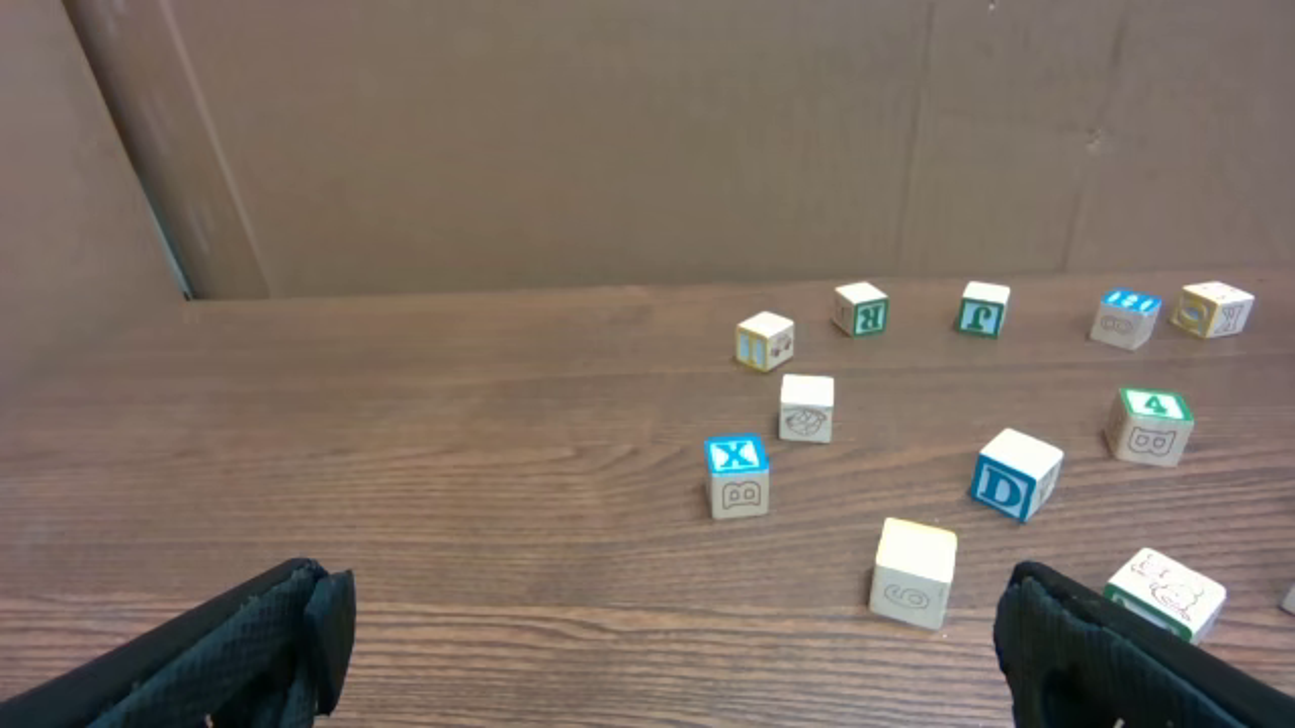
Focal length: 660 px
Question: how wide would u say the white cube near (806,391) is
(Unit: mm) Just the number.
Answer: 30

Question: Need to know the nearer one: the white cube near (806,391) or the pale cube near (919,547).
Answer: pale cube

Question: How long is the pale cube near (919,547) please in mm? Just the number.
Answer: 41

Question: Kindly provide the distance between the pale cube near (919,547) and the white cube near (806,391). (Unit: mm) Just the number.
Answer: 128

